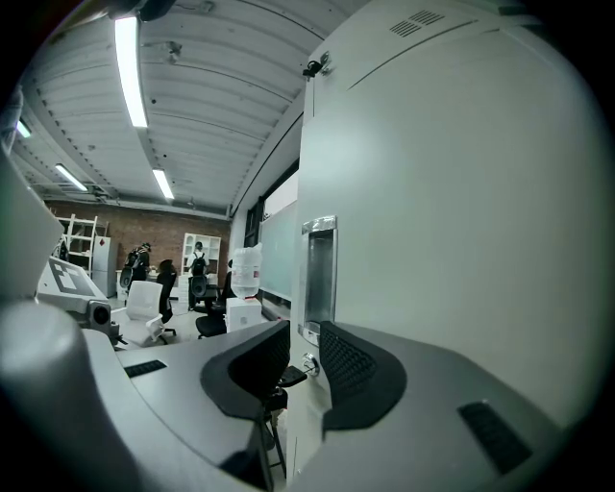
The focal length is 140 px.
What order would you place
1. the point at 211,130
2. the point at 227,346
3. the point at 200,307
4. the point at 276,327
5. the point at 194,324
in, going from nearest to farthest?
the point at 227,346, the point at 276,327, the point at 211,130, the point at 200,307, the point at 194,324

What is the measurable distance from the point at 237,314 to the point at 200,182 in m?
3.056

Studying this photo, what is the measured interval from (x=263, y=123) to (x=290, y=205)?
1.146 meters

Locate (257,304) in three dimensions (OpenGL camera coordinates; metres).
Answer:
(-0.421, -0.475, -1.195)

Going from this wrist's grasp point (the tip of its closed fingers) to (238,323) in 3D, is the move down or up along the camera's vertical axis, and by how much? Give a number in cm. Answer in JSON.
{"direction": "down", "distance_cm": 56.1}

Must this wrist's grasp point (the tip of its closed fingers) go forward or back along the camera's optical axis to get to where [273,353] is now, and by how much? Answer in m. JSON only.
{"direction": "back", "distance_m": 0.026}

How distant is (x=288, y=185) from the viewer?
2122mm

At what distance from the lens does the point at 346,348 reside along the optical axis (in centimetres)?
7.4

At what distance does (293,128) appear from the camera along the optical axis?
134.3cm

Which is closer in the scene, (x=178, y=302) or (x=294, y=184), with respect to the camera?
(x=294, y=184)

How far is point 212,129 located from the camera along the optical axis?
4.663ft

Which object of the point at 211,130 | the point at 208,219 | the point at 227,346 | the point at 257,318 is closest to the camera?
the point at 227,346

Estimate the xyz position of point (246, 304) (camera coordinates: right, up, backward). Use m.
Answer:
(-0.502, -0.464, -1.153)

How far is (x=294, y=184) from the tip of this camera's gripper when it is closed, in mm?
2095

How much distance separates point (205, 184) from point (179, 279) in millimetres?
2424

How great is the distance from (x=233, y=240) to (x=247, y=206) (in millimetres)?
971

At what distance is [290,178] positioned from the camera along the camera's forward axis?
209.1 cm

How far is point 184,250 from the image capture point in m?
3.304

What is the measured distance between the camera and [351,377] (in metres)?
0.066

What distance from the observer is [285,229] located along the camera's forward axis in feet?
6.477

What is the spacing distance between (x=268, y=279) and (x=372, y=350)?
2354 millimetres

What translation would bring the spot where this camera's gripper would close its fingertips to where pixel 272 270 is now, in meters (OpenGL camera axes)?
(-0.504, -0.269, -2.110)

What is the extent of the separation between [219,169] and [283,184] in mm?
1333

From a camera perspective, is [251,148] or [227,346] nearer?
[227,346]

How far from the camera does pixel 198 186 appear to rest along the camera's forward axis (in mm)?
2758

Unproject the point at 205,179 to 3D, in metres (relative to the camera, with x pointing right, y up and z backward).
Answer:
(-2.114, 1.494, -2.544)
